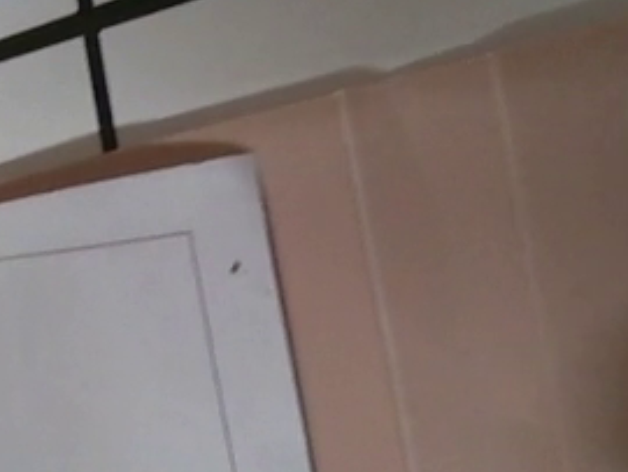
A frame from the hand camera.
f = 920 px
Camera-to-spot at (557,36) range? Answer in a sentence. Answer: The camera sees the spot at (557,36) at a depth of 10.4 centimetres.
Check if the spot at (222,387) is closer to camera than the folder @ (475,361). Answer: no
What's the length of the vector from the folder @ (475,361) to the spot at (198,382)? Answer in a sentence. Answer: The folder @ (475,361) and the spot at (198,382) sit about 4.6 centimetres from each other.
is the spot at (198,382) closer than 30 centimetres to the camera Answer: yes
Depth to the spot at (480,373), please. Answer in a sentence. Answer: The camera's distance to the spot at (480,373) comes out to 11.5 centimetres.
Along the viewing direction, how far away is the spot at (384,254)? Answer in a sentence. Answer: The z-distance from the camera to the spot at (384,254) is 12.0 centimetres.
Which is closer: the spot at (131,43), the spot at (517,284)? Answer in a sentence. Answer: Out of the spot at (131,43) and the spot at (517,284), closest to the camera is the spot at (517,284).
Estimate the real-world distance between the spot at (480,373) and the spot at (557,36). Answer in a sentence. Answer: In the real scene, the spot at (480,373) and the spot at (557,36) are separated by 4.0 centimetres, point to point.
